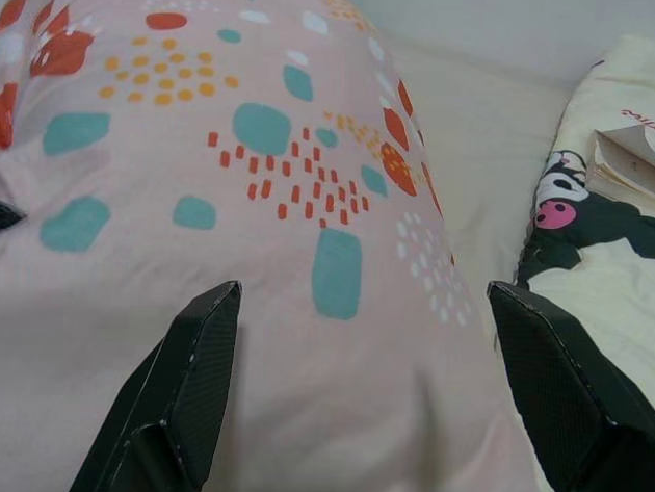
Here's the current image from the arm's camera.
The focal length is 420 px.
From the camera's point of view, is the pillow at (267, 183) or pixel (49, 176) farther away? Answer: The pillow at (267, 183) is further away.
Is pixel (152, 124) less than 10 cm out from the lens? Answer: no
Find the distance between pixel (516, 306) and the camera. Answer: About 9.9 cm from the camera.
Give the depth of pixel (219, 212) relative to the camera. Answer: The depth is 15.1 cm.
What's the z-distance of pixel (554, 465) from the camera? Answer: That's 8.1 cm.
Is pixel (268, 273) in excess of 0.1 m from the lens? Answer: yes
